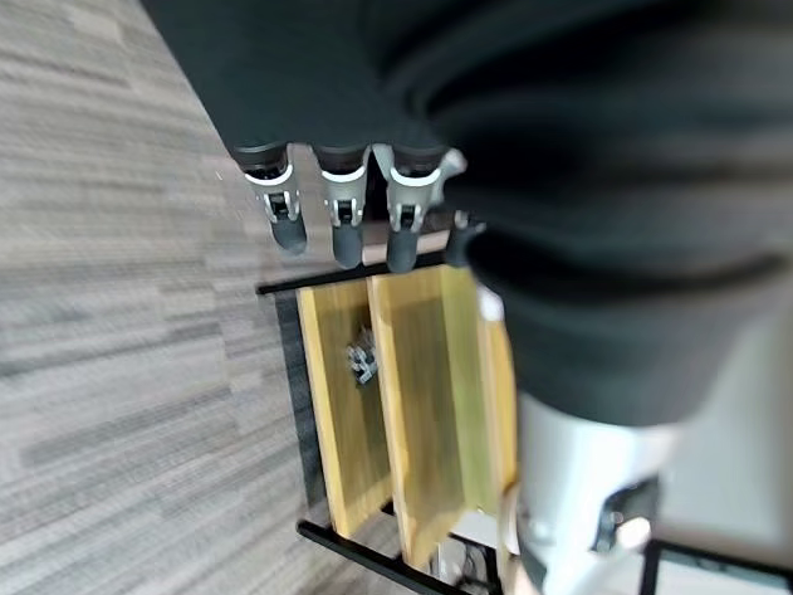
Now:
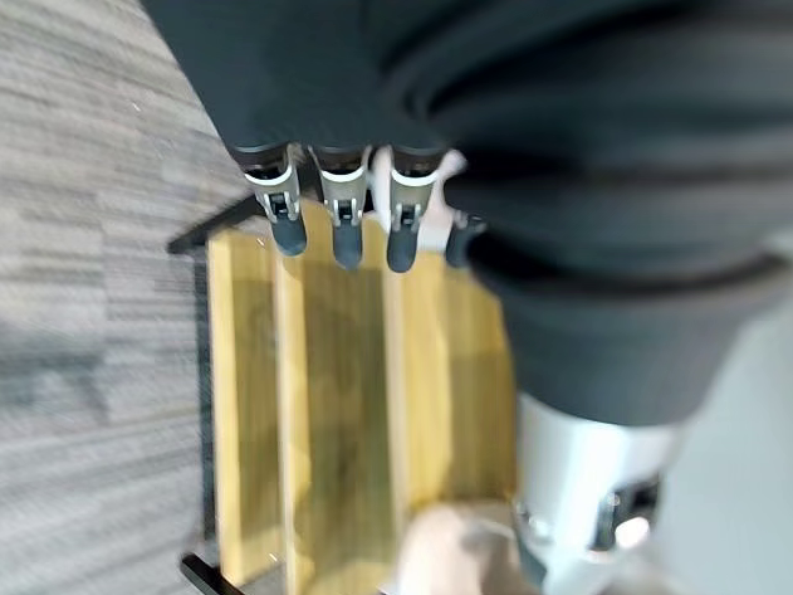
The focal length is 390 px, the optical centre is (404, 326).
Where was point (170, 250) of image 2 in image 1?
[258, 293]
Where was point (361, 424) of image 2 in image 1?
[432, 419]
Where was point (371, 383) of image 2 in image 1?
[435, 388]
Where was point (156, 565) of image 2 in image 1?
[283, 532]
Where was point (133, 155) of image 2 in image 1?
[224, 219]
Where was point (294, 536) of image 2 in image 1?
[404, 504]
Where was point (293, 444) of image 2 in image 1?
[399, 444]
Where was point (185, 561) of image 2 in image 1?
[301, 526]
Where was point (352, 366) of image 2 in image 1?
[424, 379]
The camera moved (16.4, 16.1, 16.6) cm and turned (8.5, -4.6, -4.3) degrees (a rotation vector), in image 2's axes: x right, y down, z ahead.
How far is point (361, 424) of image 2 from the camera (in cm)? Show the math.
Match in image 1: (432, 419)
Lens distortion: small
Corrected for the turn = (432, 419) rotated by (-8.5, 4.6, 4.3) degrees = (456, 487)
Parallax in x = 456 - 361 = 95 px
Pixels from centre = 456 - 404 = 52 px
Depth = (focal length × move right - pixels from centre × move ahead) / parallax = (390 × 16.4 - 52 × 16.6) / 95 = (6396 - 863.2) / 95 = 5532.8 / 95 = 58.2 cm
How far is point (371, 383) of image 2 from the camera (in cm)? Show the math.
Match in image 1: (435, 388)
Lens distortion: small
Corrected for the turn = (435, 388) rotated by (-8.5, 4.6, 4.3) degrees = (461, 454)
Parallax in x = 461 - 371 = 90 px
Pixels from centre = 461 - 404 = 57 px
Depth = (focal length × move right - pixels from centre × move ahead) / parallax = (390 × 16.4 - 57 × 16.6) / 90 = (6396 - 946.2) / 90 = 5449.8 / 90 = 60.6 cm
